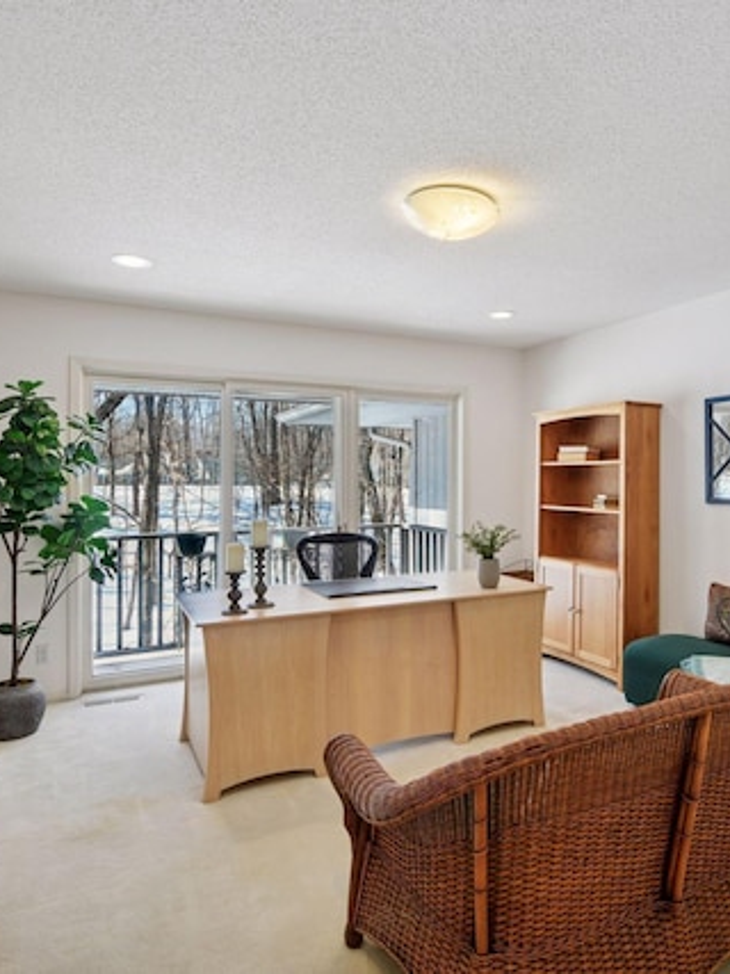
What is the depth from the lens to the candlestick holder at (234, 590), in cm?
296.7
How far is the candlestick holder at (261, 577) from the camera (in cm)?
312.3
